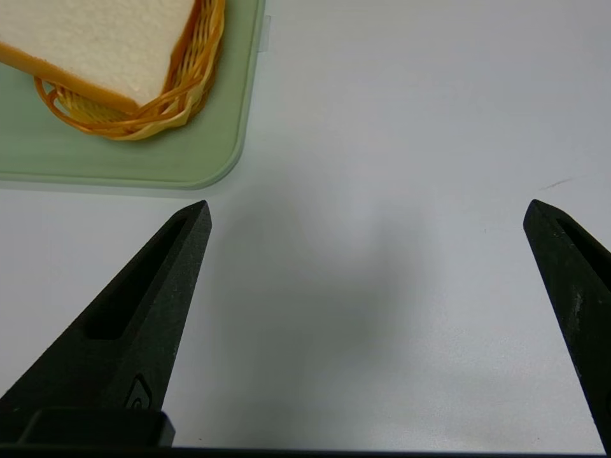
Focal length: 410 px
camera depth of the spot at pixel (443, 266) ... 9.3 in
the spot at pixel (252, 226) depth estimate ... 10.1 in
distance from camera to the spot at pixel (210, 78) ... 10.8 in
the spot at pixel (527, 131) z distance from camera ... 9.8 in
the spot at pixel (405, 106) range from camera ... 10.4 in
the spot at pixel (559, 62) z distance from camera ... 10.2 in
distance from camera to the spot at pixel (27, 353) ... 10.1 in
